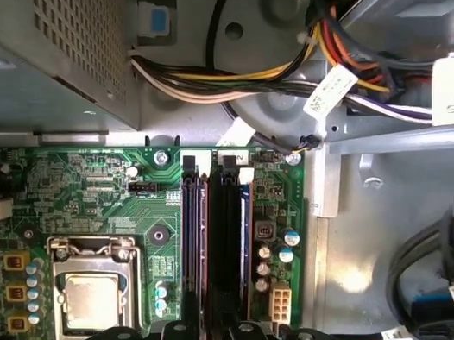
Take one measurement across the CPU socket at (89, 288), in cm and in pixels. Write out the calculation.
True size ≈ 4.9 cm
Edges: (53, 292), (139, 284)
Size in pixels = √((139 - 53)² + (292 - 284)²) = 86 px
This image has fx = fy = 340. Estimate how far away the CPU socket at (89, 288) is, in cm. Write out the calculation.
Depth = focal length × true size / size in pixels = 340 × 4.9 / 86 = 19.4 cm
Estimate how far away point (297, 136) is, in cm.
19.4
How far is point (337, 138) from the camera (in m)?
0.189
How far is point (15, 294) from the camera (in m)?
0.195
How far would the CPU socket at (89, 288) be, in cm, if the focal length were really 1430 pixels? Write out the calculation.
Depth = focal length × true size / size in pixels = 1430 × 4.9 / 86 = 81.5 cm
